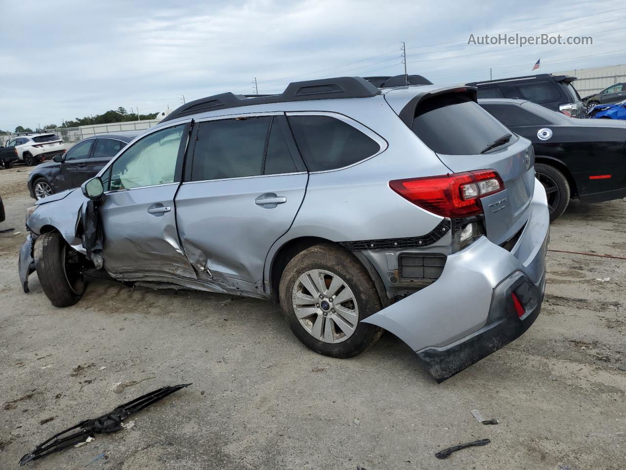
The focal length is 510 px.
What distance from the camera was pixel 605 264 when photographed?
16.4ft

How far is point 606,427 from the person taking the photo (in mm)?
2596

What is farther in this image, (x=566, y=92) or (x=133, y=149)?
(x=566, y=92)

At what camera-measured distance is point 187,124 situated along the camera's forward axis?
13.7 feet

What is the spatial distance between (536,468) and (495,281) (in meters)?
0.93

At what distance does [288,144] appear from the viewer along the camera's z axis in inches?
140

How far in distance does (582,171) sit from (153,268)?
16.7 ft

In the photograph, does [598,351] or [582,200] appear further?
[582,200]

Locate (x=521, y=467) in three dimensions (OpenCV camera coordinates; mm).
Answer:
(976, 1091, 2381)

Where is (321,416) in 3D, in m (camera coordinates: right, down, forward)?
(0.05, 1.04, 2.92)

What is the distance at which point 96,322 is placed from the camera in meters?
4.63

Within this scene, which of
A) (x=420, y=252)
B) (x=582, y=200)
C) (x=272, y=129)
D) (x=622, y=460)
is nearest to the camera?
(x=622, y=460)

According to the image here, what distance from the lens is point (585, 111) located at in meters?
10.6

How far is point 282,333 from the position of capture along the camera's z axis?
404 cm

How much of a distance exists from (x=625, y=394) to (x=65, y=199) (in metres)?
4.82

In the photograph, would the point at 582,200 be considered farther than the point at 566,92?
No

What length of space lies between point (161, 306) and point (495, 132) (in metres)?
3.34

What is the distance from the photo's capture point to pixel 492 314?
2785mm

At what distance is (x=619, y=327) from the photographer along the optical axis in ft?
12.0

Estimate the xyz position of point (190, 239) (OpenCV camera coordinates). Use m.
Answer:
(-0.97, 0.03, 4.01)

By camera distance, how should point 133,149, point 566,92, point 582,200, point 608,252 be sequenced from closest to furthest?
point 133,149 < point 608,252 < point 582,200 < point 566,92

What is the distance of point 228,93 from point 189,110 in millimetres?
449

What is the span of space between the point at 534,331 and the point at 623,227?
3518 mm
